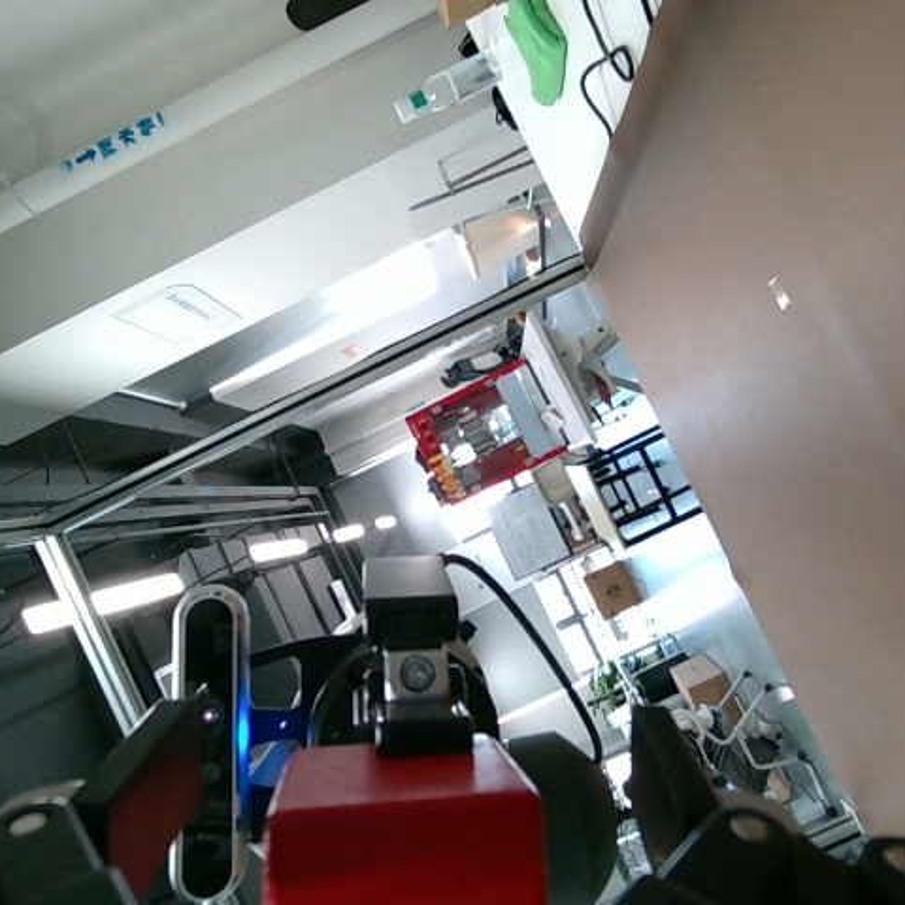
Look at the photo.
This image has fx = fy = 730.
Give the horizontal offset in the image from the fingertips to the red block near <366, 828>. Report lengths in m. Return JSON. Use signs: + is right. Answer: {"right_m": -0.012}
